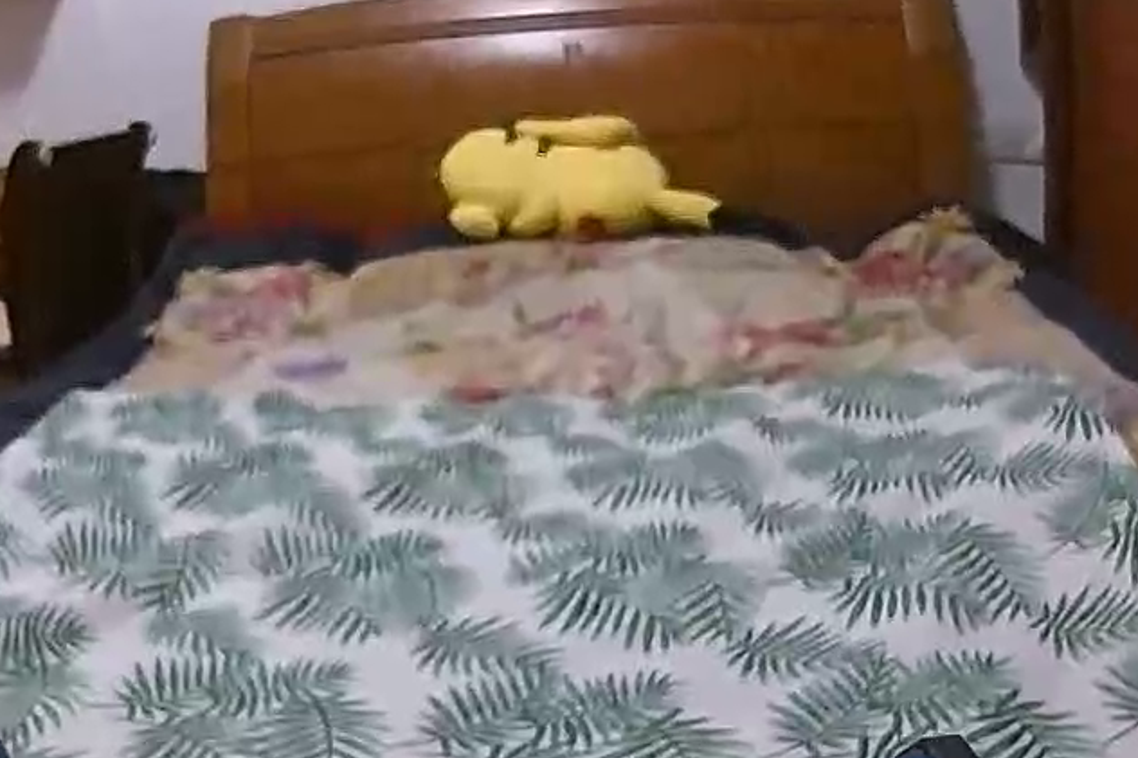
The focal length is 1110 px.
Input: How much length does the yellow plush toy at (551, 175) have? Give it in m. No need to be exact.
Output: 0.4 m.
